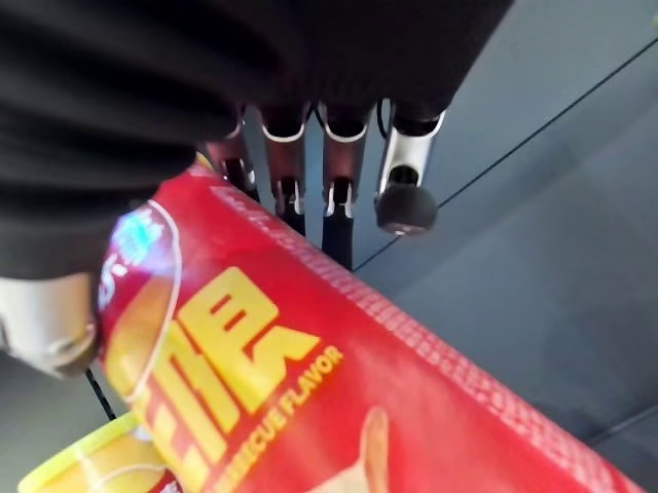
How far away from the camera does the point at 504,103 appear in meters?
0.365

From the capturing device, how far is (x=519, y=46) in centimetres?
35.8

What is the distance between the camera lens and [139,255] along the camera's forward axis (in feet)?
0.286

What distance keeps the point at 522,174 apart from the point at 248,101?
394 millimetres

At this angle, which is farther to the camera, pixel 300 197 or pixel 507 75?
pixel 507 75

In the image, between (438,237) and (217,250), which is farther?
(438,237)

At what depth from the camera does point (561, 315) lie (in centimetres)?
35.6

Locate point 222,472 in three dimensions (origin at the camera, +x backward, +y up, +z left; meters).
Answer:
(-0.062, -0.040, 0.017)

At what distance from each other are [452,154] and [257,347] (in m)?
0.386

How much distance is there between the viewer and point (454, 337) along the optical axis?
0.390 metres

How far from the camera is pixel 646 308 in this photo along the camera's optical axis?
0.333m

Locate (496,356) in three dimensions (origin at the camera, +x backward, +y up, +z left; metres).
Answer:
(-0.377, -0.110, -0.211)

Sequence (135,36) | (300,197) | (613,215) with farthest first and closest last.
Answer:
(613,215) → (300,197) → (135,36)

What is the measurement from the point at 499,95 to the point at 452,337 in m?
0.283

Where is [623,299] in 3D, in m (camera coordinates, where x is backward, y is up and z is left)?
(-0.339, -0.039, -0.325)

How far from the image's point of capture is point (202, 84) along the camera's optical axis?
0.054 meters

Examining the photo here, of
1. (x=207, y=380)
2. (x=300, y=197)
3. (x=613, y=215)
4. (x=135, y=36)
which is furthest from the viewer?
(x=613, y=215)

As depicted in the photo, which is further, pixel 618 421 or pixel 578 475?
pixel 618 421

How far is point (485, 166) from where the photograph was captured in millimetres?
371

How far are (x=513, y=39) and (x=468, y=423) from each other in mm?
451

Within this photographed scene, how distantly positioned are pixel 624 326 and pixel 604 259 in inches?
2.87

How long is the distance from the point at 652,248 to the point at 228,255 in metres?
0.445

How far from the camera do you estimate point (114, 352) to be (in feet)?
0.271
